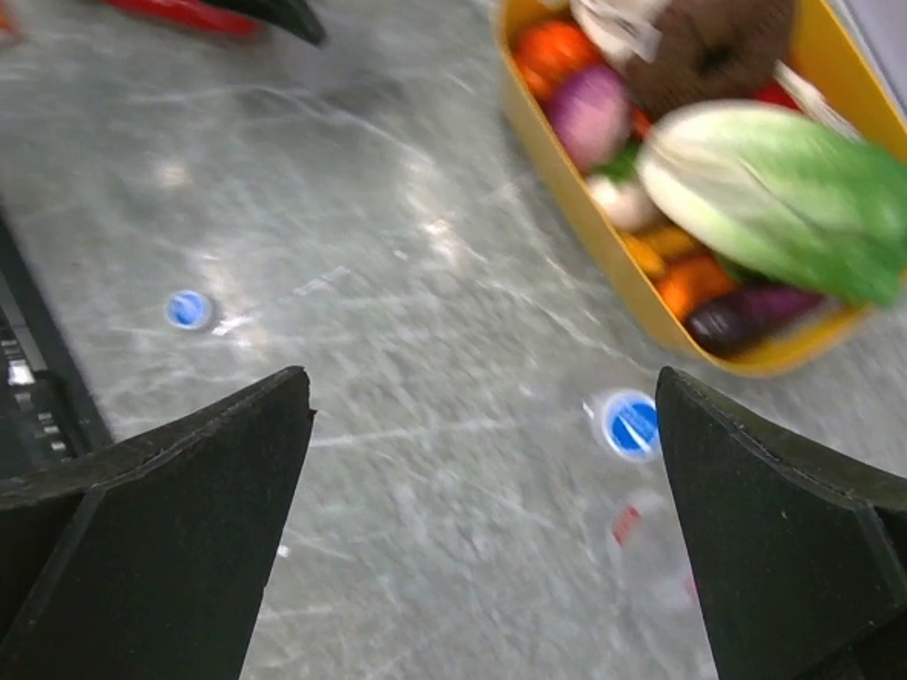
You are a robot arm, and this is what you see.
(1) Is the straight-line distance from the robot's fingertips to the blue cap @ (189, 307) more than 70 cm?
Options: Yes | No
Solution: No
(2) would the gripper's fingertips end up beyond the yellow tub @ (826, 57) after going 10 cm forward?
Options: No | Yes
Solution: No
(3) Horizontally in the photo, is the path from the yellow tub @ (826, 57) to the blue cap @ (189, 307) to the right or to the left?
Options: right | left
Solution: left
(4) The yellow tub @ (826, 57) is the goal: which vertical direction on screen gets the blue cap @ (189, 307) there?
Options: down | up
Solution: up
